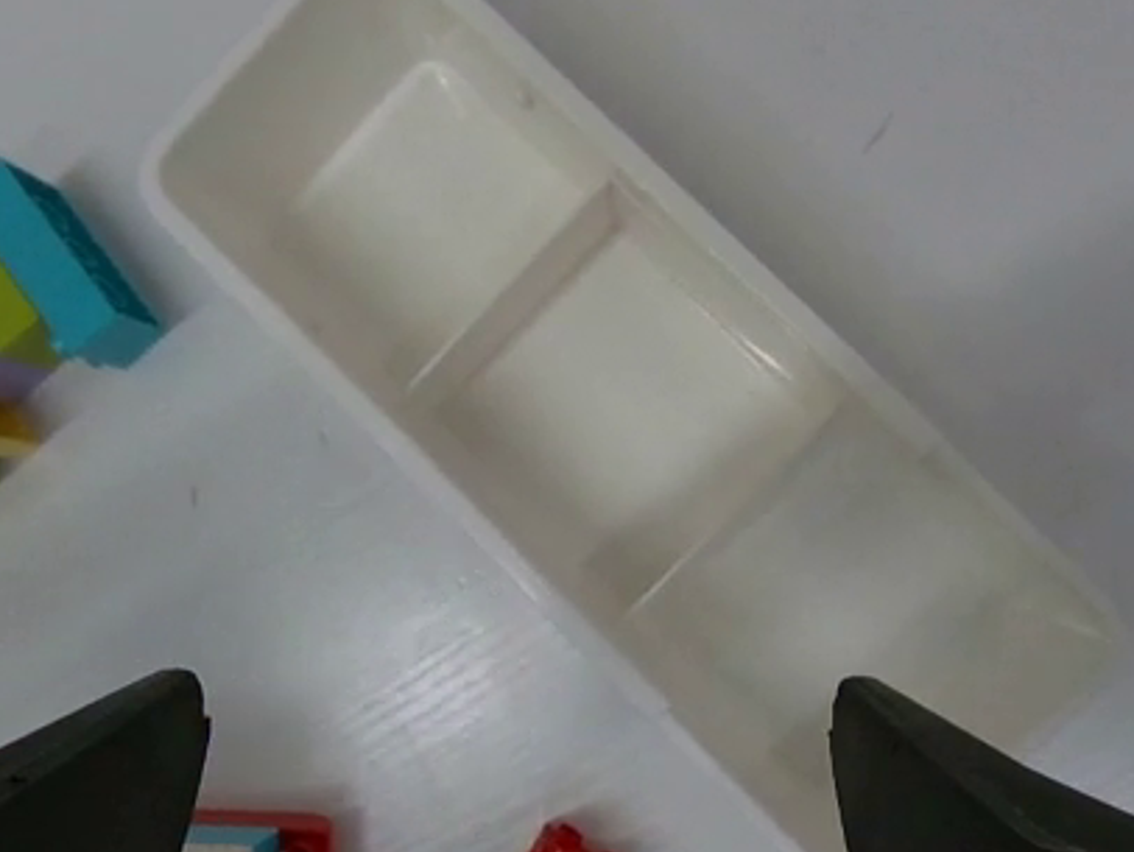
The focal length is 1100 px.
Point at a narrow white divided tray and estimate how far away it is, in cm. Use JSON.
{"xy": [384, 82], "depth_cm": 33.1}
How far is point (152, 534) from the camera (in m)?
0.36
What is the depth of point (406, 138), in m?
0.34
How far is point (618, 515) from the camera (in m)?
0.33
